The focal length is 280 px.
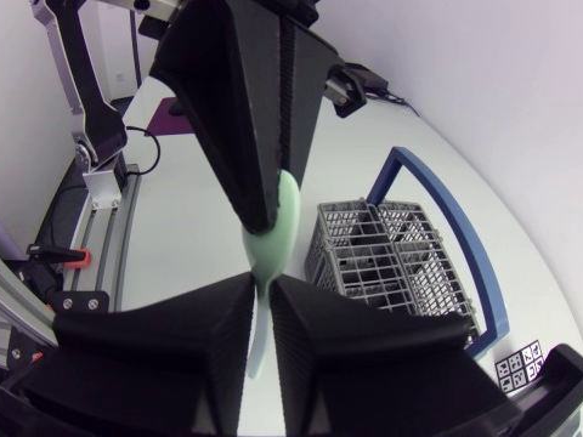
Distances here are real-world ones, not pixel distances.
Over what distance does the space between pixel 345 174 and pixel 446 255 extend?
1.064 feet

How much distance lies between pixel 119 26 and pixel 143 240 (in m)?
2.754

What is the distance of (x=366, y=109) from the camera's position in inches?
33.47

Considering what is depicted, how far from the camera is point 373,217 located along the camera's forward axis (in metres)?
0.321

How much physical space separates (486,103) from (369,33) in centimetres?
72.2

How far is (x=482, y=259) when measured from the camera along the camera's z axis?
163 millimetres

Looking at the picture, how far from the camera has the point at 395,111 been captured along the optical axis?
0.892 meters

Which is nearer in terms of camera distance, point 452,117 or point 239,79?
point 239,79

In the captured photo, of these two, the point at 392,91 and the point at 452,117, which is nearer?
the point at 452,117

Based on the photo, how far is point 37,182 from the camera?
1.162 meters

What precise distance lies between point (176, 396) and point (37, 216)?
75.23 inches

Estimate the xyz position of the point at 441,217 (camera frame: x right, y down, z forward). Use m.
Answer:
(0.315, 0.002, 0.519)

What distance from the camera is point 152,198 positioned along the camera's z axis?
1.493 ft

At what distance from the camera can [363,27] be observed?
3.527ft

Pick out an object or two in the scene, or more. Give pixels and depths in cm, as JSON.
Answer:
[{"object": "green utensil", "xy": [279, 227], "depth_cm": 9.1}]

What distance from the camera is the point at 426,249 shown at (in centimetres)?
30.0

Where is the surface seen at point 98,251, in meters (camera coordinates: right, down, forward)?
(-0.271, 0.051, 0.321)

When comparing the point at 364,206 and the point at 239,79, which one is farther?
the point at 364,206
